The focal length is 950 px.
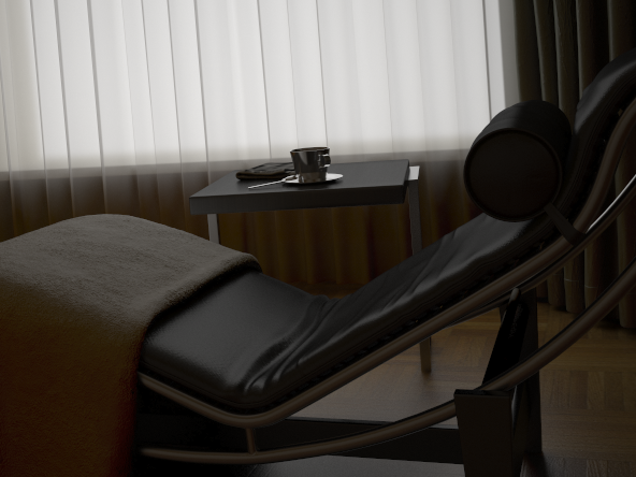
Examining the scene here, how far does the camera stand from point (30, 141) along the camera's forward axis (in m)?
3.57

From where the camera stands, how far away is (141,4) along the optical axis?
3.35m

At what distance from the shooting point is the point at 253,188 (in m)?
2.27

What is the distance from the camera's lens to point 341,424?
1750mm

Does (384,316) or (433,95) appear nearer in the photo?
(384,316)

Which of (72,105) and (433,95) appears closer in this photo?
(433,95)

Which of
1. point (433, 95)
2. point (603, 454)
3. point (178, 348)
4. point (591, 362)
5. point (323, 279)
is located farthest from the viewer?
point (323, 279)

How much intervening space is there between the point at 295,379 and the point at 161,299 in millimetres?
317

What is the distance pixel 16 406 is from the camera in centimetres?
156

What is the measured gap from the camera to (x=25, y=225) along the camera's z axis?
361 centimetres

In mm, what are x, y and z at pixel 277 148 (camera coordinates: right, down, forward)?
(-140, -312, 3287)

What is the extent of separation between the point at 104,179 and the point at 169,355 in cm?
207

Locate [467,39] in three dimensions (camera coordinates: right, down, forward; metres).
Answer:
(0.48, -0.64, 3.06)

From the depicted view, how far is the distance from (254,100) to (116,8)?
638 mm

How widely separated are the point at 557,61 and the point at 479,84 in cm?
37

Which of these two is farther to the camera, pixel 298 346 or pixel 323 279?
pixel 323 279

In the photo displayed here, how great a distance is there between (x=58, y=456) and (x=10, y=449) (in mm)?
94

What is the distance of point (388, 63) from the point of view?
10.2 ft

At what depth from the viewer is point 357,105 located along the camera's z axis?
3.18 meters

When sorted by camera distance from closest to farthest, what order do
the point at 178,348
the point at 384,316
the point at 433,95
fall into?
the point at 384,316
the point at 178,348
the point at 433,95

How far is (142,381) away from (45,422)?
183 mm

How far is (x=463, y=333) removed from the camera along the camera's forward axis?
110 inches

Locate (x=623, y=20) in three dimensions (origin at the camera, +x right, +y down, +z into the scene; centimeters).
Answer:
(80, -57, 254)
